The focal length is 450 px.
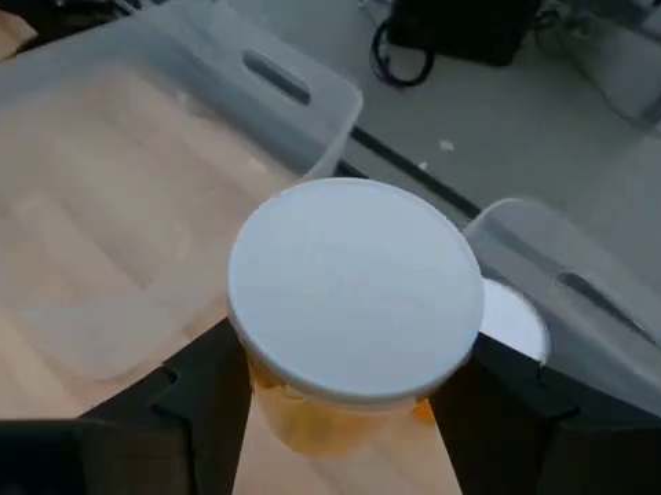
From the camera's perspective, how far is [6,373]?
0.196 meters

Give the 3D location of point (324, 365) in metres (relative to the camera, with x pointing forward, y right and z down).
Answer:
(0.071, -0.001, 0.019)

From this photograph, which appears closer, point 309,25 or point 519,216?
point 519,216

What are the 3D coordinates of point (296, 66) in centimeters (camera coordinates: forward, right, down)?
(26.0, -2.0, -10.6)

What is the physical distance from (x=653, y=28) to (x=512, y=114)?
1.267 meters

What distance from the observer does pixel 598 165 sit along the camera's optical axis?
188.0cm

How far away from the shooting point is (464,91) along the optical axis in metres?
2.034

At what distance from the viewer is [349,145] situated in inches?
66.09

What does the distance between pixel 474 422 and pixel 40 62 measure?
1.224ft

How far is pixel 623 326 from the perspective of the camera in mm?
222

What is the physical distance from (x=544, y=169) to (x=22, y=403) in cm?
191.5

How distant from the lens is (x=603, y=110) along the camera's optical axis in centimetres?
215.5

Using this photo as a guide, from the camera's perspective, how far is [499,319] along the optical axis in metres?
0.183

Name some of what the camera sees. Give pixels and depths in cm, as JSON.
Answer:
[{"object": "larger bin", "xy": [126, 194], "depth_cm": 27.2}, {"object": "amber medicine bottle", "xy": [354, 294], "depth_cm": 7.8}]

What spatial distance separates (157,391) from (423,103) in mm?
2000

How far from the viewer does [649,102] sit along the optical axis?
2.269 metres

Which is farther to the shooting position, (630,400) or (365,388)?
(630,400)
